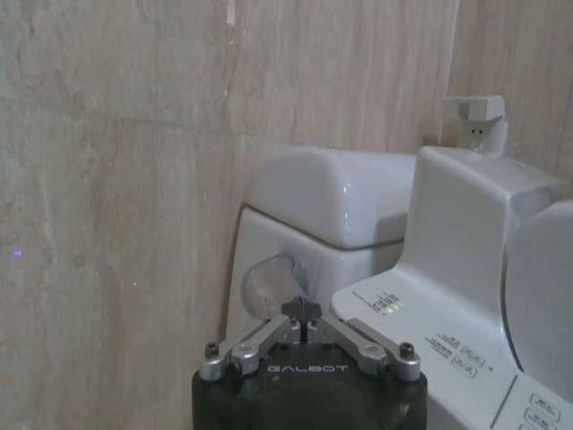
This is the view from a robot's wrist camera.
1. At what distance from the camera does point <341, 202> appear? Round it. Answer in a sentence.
Looking through the camera, point <341, 202> is about 0.28 m away.
